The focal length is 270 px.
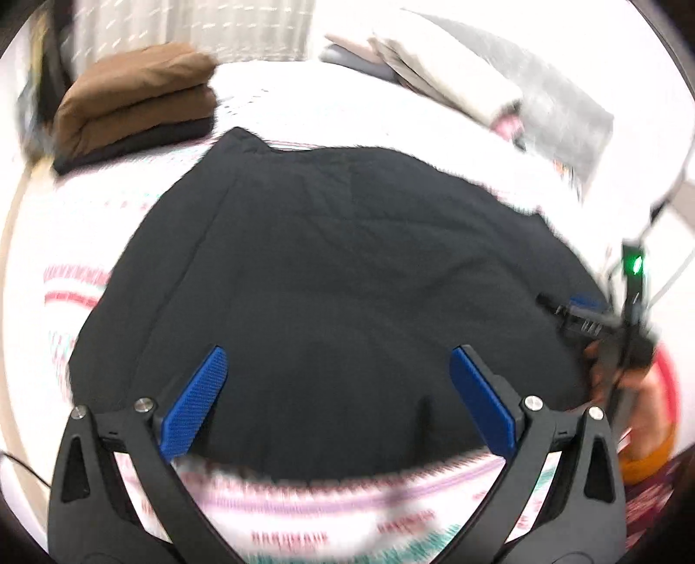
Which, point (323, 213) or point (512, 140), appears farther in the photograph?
point (512, 140)

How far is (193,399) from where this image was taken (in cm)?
7.9

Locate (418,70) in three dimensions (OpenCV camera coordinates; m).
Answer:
(0.399, -1.036, 0.987)

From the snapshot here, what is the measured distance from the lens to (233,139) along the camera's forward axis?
29.6 cm

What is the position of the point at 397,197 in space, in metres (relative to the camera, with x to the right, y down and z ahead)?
(0.061, -0.084, 0.264)

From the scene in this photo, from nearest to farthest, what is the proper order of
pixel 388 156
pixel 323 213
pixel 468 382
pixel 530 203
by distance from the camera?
pixel 468 382 < pixel 323 213 < pixel 388 156 < pixel 530 203

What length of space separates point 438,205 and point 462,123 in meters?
1.00

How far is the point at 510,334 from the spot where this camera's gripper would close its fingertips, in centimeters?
13.4

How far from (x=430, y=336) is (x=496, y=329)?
0.186 feet

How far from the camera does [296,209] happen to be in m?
0.23

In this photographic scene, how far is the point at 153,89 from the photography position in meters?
0.23

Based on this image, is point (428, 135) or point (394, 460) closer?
point (394, 460)

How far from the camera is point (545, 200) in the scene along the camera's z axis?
2.066 ft

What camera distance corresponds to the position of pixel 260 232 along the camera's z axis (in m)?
0.20

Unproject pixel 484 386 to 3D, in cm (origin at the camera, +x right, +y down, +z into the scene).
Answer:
(5.3, 3.9, 8.0)

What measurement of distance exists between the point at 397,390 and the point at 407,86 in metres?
1.48

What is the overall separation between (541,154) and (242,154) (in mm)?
1641

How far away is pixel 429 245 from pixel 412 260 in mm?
26

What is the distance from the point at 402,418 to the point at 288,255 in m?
0.13

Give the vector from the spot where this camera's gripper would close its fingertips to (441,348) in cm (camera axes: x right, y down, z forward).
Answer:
(6.7, 1.1, 3.0)

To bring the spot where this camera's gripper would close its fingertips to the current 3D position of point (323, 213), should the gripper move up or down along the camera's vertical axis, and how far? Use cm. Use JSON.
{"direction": "up", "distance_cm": 9.2}

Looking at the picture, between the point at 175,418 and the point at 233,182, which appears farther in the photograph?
the point at 233,182

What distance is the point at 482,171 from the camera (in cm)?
55.6

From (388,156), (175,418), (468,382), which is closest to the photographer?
(175,418)

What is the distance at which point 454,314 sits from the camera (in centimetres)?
17.9

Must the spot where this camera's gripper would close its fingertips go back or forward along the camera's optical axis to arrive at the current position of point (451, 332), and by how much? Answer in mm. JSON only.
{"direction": "forward", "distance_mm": 39}

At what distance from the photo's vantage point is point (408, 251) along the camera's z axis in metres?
0.21
